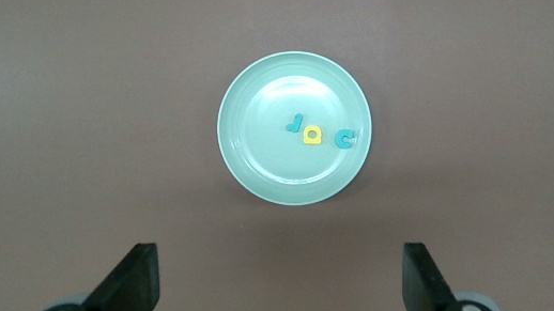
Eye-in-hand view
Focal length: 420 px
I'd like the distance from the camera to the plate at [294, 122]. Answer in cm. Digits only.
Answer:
54.7
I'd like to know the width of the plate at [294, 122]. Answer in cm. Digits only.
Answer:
19.8
